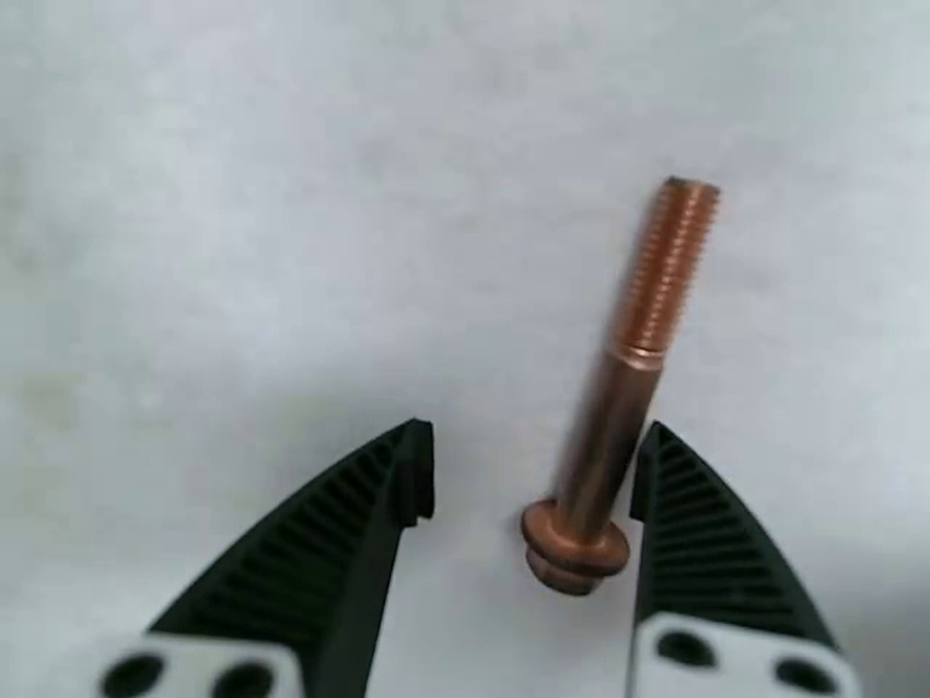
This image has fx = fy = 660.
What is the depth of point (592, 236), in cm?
11.7
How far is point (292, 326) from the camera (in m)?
0.127
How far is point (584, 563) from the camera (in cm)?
13.5
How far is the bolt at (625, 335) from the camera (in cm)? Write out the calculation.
Physical size ≈ 8.4 cm
Opposite edges: (561, 590), (665, 180)
Size in pixels = √((665 − 561)² + (590 − 180)²) = 423 px
Distance = focal length × physical size / size in pixels = 660 × 8.4 / 423 = 13.1 cm
